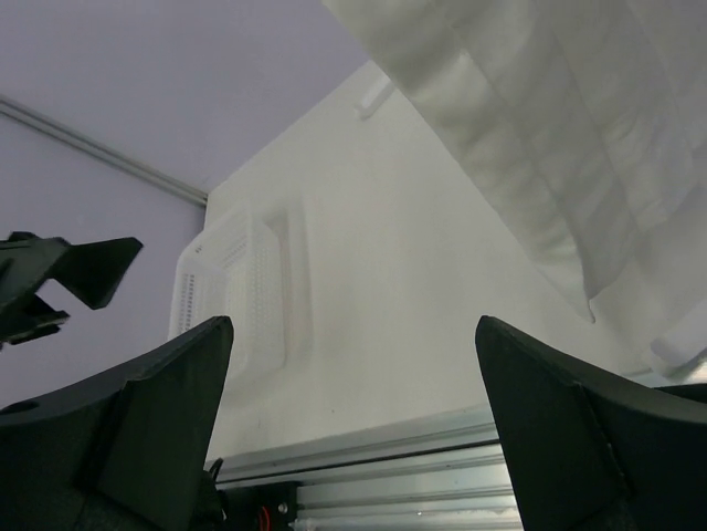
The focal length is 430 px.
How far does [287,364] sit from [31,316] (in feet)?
1.421

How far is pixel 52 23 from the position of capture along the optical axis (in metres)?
0.764

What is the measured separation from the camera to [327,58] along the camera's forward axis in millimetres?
863

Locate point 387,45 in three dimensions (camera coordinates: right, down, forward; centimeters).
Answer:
(1.2, -8.9, 17.2)

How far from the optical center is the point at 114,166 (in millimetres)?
1043

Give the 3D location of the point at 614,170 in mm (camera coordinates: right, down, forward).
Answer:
(171, -66, 285)

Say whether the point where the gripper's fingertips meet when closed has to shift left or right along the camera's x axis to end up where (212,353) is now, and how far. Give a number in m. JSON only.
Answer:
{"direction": "left", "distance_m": 0.042}

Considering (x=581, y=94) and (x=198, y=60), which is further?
(x=198, y=60)

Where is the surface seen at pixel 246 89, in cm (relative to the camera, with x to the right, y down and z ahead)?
(-23.6, -38.4, 91.4)

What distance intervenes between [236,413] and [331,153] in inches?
20.70

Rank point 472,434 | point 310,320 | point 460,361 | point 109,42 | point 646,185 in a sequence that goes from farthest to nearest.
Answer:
1. point 109,42
2. point 310,320
3. point 460,361
4. point 472,434
5. point 646,185

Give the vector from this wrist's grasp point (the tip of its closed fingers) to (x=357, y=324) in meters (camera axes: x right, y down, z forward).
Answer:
(0.001, 0.063, 0.507)

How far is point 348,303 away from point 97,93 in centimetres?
70.7

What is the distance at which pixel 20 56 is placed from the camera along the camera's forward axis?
2.671 feet

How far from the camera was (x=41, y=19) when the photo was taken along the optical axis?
75.7cm

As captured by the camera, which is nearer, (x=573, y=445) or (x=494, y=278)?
(x=573, y=445)

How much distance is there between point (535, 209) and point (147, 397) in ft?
0.763

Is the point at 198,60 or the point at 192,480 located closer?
the point at 192,480

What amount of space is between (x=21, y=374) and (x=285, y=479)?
518mm

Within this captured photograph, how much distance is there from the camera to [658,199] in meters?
0.319

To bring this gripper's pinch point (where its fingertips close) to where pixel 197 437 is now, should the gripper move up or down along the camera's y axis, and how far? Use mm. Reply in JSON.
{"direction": "down", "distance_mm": 26}

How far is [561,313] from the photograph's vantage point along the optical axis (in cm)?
45.8

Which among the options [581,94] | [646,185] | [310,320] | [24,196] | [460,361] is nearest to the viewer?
[581,94]

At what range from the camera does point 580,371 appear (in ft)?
0.310

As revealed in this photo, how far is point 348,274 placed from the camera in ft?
2.318

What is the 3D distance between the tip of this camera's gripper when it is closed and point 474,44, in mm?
132

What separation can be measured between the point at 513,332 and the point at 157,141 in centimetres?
108.7
